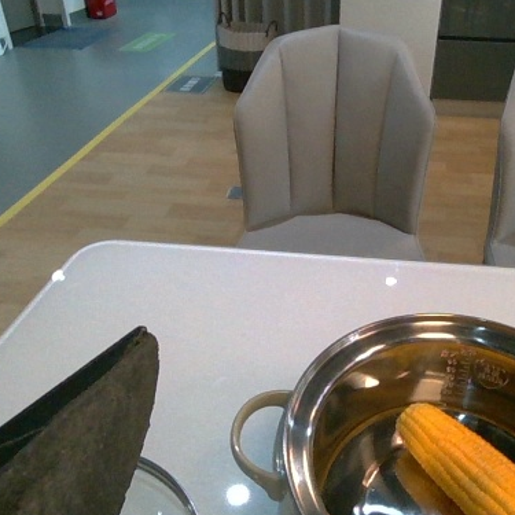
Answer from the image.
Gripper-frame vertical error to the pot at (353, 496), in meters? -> Down 0.310 meters.
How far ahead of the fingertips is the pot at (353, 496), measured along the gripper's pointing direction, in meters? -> Roughly 0.183 meters.
